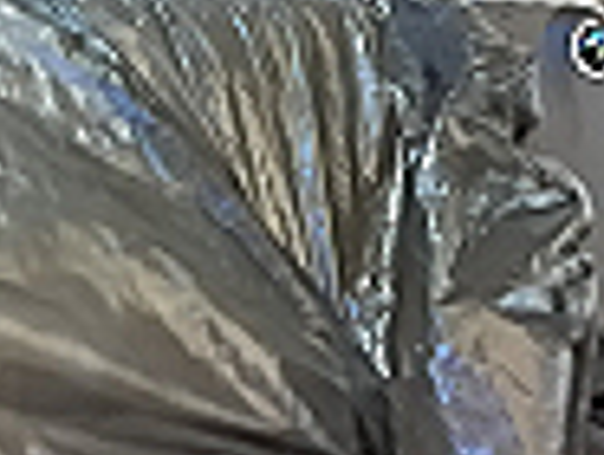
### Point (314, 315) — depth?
12.8 centimetres.

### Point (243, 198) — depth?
13.9 centimetres.

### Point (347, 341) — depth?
12.9 centimetres.

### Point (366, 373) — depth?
12.8 centimetres.

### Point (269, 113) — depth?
14.7 centimetres.

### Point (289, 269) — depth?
12.9 centimetres.

